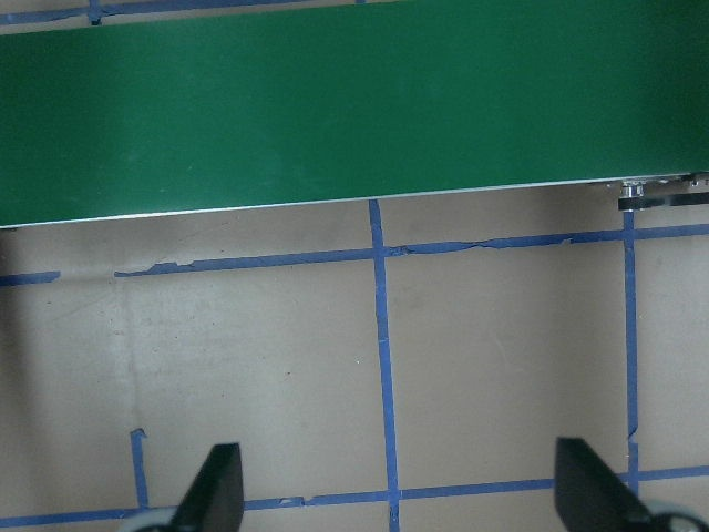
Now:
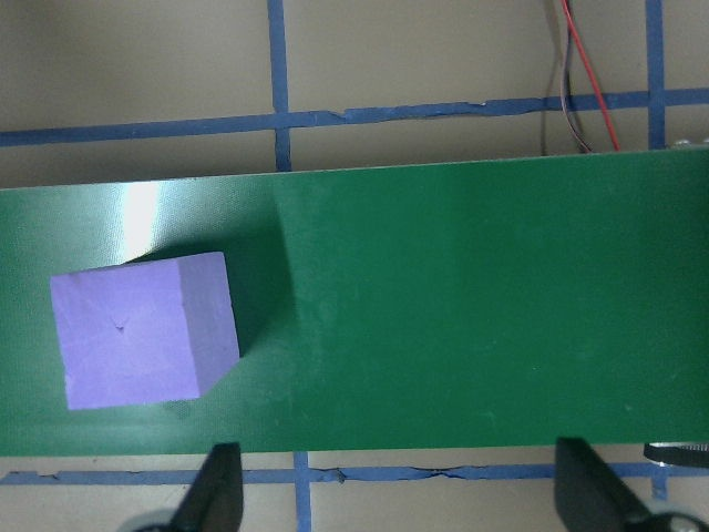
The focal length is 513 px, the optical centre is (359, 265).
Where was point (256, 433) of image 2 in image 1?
[368, 180]
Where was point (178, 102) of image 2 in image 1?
out of view
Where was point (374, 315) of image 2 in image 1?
[445, 96]
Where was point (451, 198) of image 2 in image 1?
[494, 16]
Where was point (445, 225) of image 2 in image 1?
[491, 34]
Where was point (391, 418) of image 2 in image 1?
[458, 165]
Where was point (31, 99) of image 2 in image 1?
out of view
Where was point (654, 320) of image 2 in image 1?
[624, 93]
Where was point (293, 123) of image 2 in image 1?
out of view
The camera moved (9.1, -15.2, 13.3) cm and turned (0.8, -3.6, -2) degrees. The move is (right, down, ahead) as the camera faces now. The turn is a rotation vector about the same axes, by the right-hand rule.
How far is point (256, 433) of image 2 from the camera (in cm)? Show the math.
Same point in image 1: (368, 180)
Lens distortion: small
Without the rotation = (368, 180) rotated by (-0.8, 3.6, 2) degrees = (403, 188)
Parallax in y = 188 - 433 = -245 px
Pixels from centre = 188 - 265 = -77 px
Depth = (focal length · move down - pixels from centre · move ahead) / parallax = (513 · (-15.2) - (-77) · 13.3) / (-245) = (-7797.6 - (-1024.1)) / (-245) = -6773.5 / (-245) = 27.6 cm
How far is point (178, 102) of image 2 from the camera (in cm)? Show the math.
Same point in image 1: out of view, so can't triangulate
Depth ≈ 33.9 cm
